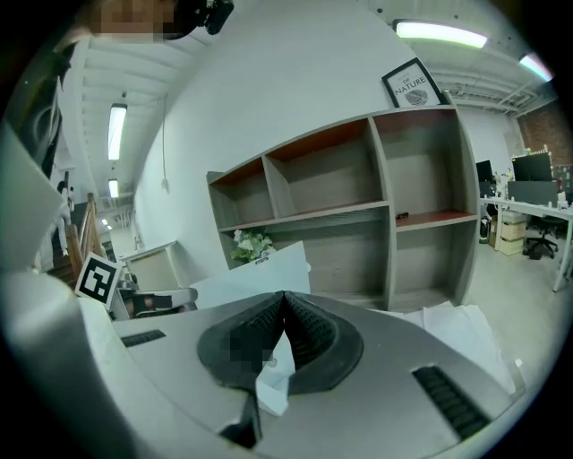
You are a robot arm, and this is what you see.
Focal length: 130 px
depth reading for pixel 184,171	845 mm
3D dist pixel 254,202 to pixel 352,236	427 mm
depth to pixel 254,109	495 mm
